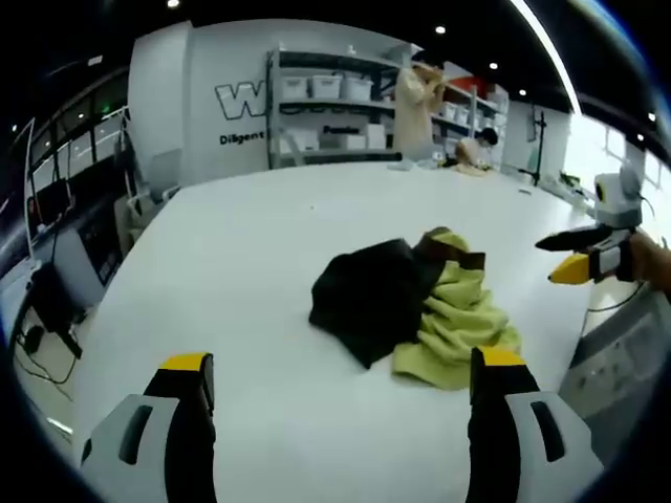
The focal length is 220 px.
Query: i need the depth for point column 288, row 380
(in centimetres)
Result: ~17.3 centimetres
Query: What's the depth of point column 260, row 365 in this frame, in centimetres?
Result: ~18.5 centimetres
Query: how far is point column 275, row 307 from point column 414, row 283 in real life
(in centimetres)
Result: ~16.2 centimetres
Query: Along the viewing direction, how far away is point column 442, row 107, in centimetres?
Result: ~248.7 centimetres
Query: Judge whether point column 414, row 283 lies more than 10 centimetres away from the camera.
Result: Yes
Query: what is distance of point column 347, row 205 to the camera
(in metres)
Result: ~0.550 metres
